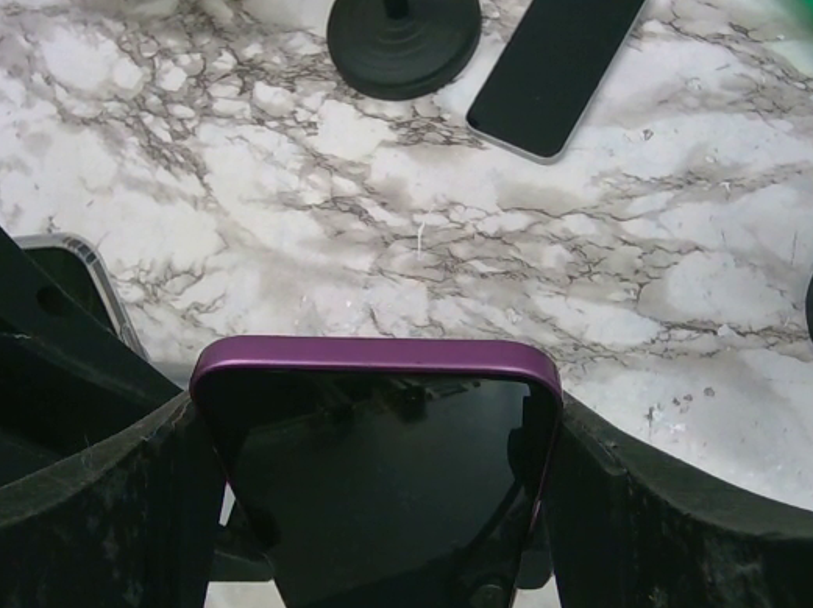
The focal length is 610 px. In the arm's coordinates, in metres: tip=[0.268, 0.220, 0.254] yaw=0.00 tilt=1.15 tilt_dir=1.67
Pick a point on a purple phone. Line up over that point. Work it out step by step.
Purple phone: at (376, 504)
Going straight down, the gripper lands at: (380, 399)
Gap right in the picture ~ 0.002 m
Gap up in the picture ~ -0.024 m
Picture right, in the arm's axes = (cos(yaw), sin(yaw)) = (cos(0.00), sin(0.00)) = (1.000, 0.000)
Picture up, in the arm's axes = (-sin(yaw), cos(yaw)) = (0.000, 1.000)
Move = gap right * picture right + gap up * picture up = 0.002 * (1.000, 0.000) + (-0.024) * (0.000, 1.000) = (0.002, -0.024) m
Target = tip + move = (0.268, 0.220) + (0.002, -0.024) = (0.270, 0.196) m
Distance to move = sqrt(0.002**2 + (-0.024)**2) = 0.024 m
Lined up before moving (within 0.02 m)? 0.024 >= 0.02, so no
